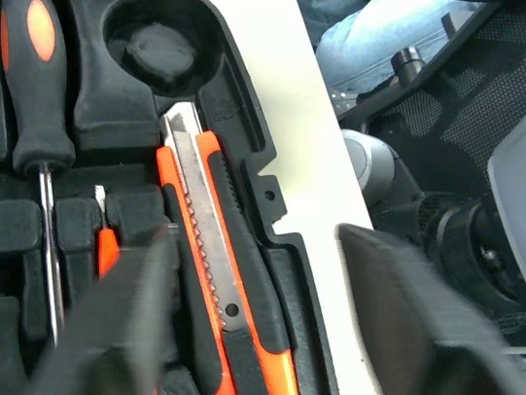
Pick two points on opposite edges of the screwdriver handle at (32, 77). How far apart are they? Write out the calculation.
True size ≈ 2.2 cm
Edge pixels: (7, 81), (65, 74)
Size in pixels = sqrt((65 - 7)^2 + (81 - 74)^2) = 58 px
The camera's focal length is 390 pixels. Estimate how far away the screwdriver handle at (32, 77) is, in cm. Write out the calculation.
Distance = focal length * true size / size in pixels = 390 * 2.2 / 58 = 14.8 cm
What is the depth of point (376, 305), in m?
0.079
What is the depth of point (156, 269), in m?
0.080
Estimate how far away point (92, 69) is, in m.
0.165
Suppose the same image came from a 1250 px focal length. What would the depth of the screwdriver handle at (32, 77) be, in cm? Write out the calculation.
Distance = focal length * true size / size in pixels = 1250 * 2.2 / 58 = 47.4 cm
